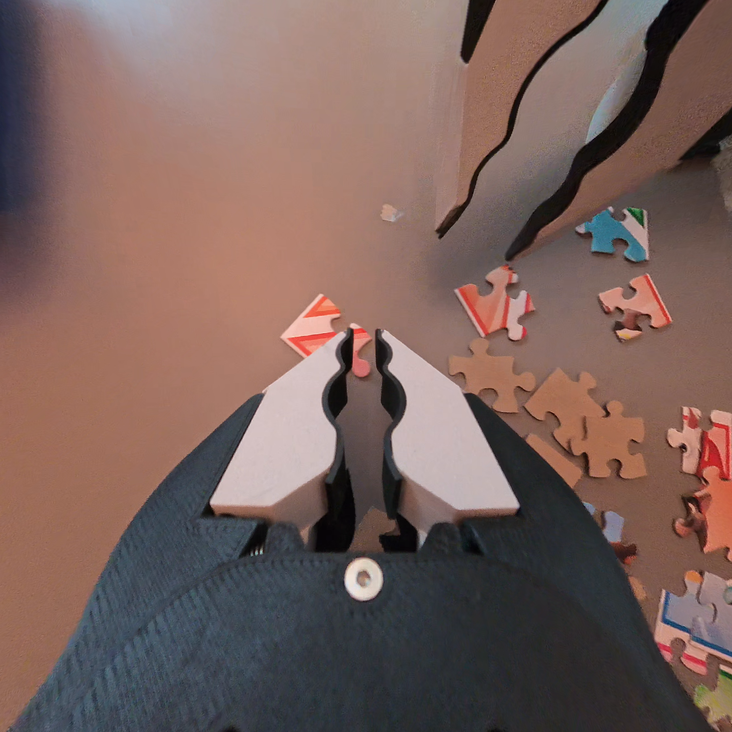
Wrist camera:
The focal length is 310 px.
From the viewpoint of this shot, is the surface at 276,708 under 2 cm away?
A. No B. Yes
A
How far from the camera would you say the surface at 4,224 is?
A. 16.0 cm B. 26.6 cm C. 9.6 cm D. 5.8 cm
A
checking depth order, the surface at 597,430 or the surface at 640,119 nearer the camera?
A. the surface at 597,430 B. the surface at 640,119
B
